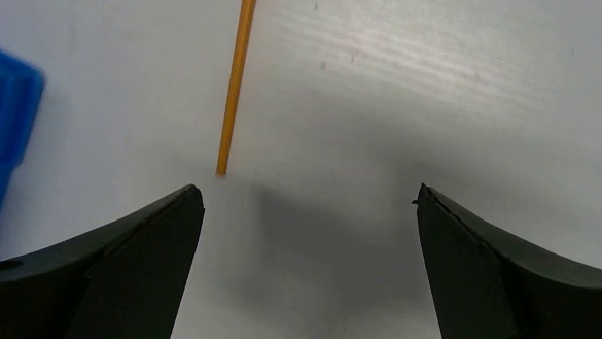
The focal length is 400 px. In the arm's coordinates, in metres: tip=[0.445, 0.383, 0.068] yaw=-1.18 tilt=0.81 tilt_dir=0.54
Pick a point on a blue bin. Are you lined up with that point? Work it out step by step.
Blue bin: at (21, 82)
Spot straight below the gripper: (329, 176)
Offset right in the picture ~ -0.155 m
Offset up in the picture ~ 0.044 m
Picture right, in the arm's axes = (cos(yaw), sin(yaw)) = (cos(-1.18), sin(-1.18)) = (0.381, -0.925)
Picture up, in the arm's axes = (-sin(yaw), cos(yaw)) = (0.925, 0.381)
Move = offset right * picture right + offset up * picture up = -0.155 * (0.381, -0.925) + 0.044 * (0.925, 0.381) = (-0.018, 0.160) m
Goal = tip + move = (0.445, 0.383) + (-0.018, 0.160) = (0.427, 0.543) m
Distance to move = sqrt((-0.018)**2 + 0.160**2) = 0.161 m
Lined up (within 0.02 m)? 0.161 >= 0.02, so no
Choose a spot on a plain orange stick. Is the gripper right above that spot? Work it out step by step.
Plain orange stick: at (247, 21)
Spot straight below the gripper: (329, 176)
Offset right in the picture ~ -0.040 m
Offset up in the picture ~ 0.075 m
Picture right, in the arm's axes = (cos(yaw), sin(yaw)) = (cos(-1.18), sin(-1.18)) = (0.381, -0.925)
Picture up, in the arm's axes = (-sin(yaw), cos(yaw)) = (0.925, 0.381)
Move = offset right * picture right + offset up * picture up = -0.040 * (0.381, -0.925) + 0.075 * (0.925, 0.381) = (0.054, 0.066) m
Goal = tip + move = (0.445, 0.383) + (0.054, 0.066) = (0.499, 0.449) m
Distance to move = sqrt(0.054**2 + 0.066**2) = 0.085 m
Lined up (within 0.02 m)? 0.085 >= 0.02, so no
